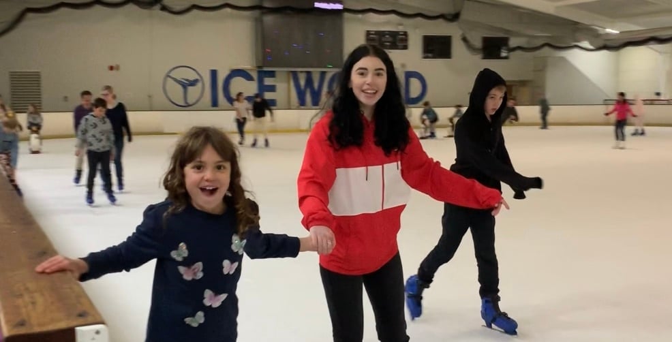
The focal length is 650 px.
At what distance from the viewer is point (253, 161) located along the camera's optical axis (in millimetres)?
10023

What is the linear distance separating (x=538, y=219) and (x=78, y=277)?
475 cm

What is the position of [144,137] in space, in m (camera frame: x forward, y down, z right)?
(15.29, -0.80, -4.54)

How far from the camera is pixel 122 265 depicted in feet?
5.06

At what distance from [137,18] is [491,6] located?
11800 mm

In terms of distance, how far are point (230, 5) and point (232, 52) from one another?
1.35 metres

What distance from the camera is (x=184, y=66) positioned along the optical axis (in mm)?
18875

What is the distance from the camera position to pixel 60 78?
56.6 ft

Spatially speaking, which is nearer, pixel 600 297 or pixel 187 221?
pixel 187 221

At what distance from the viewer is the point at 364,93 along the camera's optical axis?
1.99 meters

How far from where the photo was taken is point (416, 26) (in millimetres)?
21781

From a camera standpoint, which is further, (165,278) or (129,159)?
(129,159)

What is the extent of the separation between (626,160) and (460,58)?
1302 cm

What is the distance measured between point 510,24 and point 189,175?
22.8 metres

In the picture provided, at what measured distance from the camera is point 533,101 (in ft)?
77.7

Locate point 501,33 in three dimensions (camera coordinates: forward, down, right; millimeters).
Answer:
(22859, -4854, 5842)

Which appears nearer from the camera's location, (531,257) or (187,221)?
(187,221)

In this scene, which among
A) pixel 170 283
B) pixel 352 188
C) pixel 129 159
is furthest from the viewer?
pixel 129 159

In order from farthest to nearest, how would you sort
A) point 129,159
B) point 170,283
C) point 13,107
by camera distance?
point 13,107 > point 129,159 > point 170,283

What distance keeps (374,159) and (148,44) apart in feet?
57.9

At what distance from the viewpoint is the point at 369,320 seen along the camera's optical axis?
10.3 feet

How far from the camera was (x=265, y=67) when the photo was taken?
19344 mm

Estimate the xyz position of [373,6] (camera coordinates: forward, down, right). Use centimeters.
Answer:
(2112, -538, 124)
